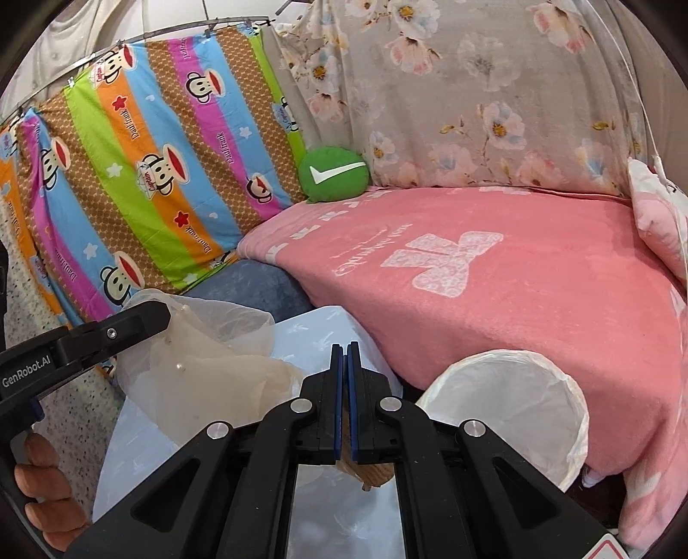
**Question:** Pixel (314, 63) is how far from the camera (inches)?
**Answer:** Looks like 34.7 inches.

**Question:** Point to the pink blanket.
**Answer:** (495, 293)

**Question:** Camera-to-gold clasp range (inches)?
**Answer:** I can't tell, because I don't see any gold clasp.

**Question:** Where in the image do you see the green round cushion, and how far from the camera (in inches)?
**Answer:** (333, 174), 47.6 inches

